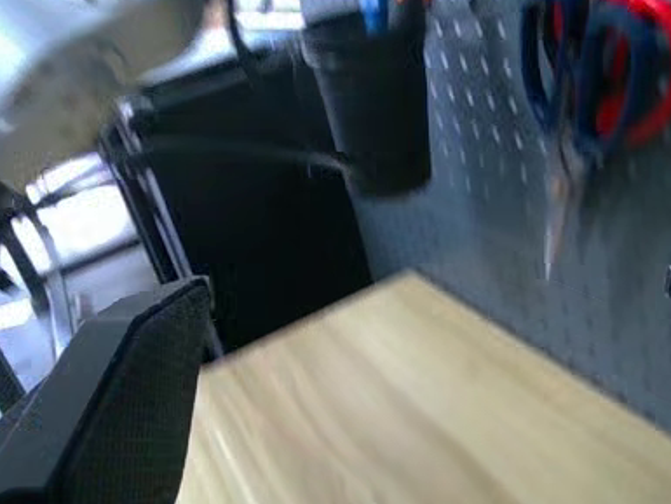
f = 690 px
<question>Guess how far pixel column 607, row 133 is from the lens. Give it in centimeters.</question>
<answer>Close to 33.5 cm.</answer>
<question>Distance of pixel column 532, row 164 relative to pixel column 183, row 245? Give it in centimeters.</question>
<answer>About 40.1 cm.</answer>
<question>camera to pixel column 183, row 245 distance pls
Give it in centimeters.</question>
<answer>71.5 cm.</answer>
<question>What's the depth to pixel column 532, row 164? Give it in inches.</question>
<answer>The camera is 17.0 in from pixel column 532, row 164.</answer>
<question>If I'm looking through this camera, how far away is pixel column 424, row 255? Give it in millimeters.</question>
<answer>Depth: 650 mm.</answer>
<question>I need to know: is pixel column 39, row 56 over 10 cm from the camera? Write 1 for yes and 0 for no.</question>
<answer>1</answer>
